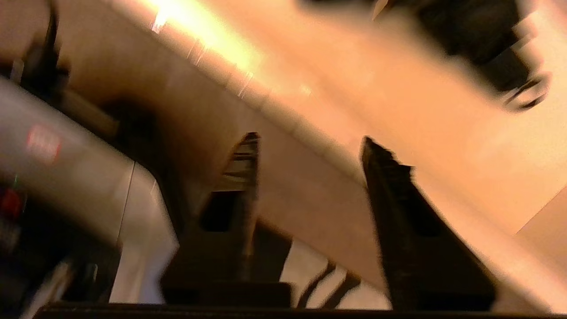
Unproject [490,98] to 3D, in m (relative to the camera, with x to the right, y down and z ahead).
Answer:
(0.190, -0.059, 0.263)

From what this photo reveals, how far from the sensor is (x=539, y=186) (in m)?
0.287

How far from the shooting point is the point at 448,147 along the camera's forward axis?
276 millimetres

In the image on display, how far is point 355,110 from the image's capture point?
0.885 feet

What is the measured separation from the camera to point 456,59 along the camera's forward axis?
0.831 ft

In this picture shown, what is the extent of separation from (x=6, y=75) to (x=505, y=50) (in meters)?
0.486

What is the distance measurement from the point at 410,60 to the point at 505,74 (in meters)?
0.074

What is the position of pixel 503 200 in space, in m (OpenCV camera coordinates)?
(0.224, 0.039, 0.291)

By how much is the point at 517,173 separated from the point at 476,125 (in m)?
0.070

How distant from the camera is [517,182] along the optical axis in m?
0.286

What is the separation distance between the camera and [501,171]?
282 mm

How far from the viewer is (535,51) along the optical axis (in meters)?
0.252

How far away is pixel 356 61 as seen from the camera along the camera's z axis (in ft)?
0.833

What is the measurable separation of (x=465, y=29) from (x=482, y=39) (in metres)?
0.016

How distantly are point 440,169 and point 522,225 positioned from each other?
113mm

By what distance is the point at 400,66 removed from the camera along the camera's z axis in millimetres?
255

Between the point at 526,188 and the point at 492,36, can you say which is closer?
the point at 492,36

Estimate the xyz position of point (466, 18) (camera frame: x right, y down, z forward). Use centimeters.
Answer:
(13.6, -10.8, 21.2)

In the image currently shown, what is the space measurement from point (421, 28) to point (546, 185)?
0.208 metres
